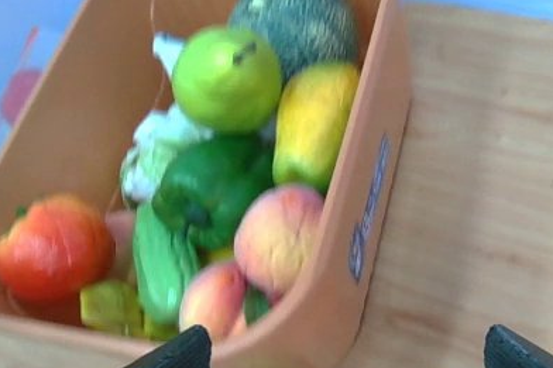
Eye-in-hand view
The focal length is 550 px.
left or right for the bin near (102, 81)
Left
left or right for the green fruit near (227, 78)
Left
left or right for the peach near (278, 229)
Left
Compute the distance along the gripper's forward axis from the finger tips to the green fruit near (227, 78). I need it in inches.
9.1 in
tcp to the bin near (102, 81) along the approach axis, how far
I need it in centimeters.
35.0 cm
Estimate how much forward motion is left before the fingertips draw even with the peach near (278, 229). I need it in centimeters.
15.0 cm
